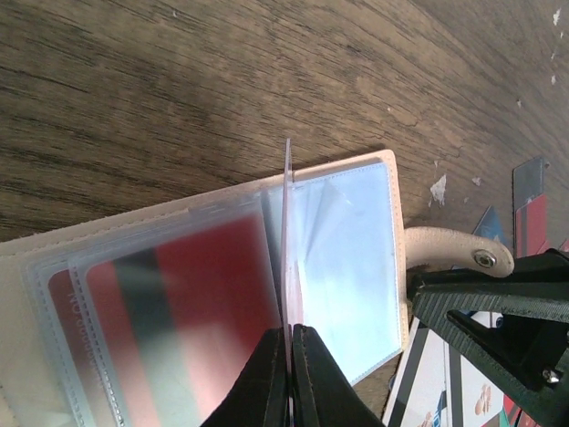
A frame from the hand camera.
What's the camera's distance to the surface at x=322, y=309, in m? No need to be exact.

Approximately 0.15 m

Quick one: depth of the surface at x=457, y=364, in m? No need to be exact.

Approximately 0.22 m

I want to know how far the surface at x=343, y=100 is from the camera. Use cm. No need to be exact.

Approximately 15 cm

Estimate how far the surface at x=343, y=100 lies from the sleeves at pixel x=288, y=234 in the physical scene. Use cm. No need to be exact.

Approximately 6 cm

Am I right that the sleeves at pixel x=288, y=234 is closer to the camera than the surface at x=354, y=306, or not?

Yes

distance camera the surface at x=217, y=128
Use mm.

Approximately 117 mm

